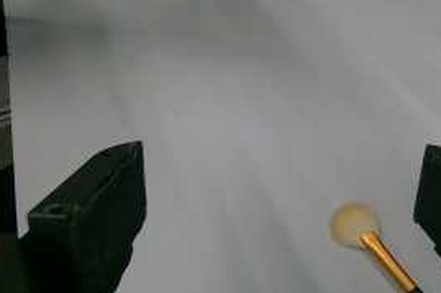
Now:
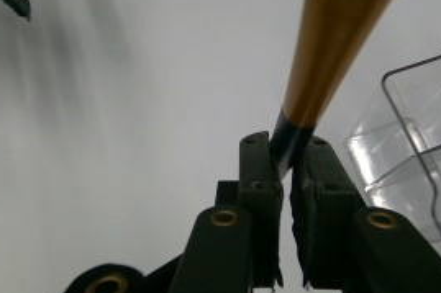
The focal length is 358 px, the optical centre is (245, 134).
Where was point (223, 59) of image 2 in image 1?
[312, 30]
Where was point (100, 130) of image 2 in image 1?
[201, 90]
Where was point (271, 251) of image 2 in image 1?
on the gripper
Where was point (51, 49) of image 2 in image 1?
[142, 37]
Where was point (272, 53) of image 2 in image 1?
[357, 22]
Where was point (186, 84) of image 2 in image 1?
[280, 49]
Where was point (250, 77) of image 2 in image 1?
[341, 40]
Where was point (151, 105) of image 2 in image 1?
[250, 67]
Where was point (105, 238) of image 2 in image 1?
[222, 182]
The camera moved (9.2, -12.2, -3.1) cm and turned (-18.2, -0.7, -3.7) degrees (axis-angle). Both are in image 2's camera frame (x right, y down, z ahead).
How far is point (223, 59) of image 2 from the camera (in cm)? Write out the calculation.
Match in image 1: (312, 30)
Lens distortion: small
With the camera's turn undone = (312, 30) rotated by (18.2, 0.7, 3.7) degrees = (340, -106)
Parallax in y = -106 − 59 = -165 px
Pixels from centre = -106 − 134 = -240 px
Depth = (focal length × move down − pixels from centre × move ahead) / parallax = (358 × (-12.2) − (-240) × (-3.1)) / (-165) = (-4367.6 − 744) / (-165) = -5111.6 / (-165) = 31.0 cm
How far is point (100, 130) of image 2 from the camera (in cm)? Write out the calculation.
Match in image 1: (201, 90)
Lens distortion: small
With the camera's turn undone = (201, 90) rotated by (18.2, 0.7, 3.7) degrees = (209, -37)
Parallax in y = -37 − 130 = -167 px
Pixels from centre = -37 − 134 = -171 px
Depth = (focal length × move down − pixels from centre × move ahead) / parallax = (358 × (-12.2) − (-171) × (-3.1)) / (-167) = (-4367.6 − 530.1) / (-167) = -4897.7 / (-167) = 29.3 cm
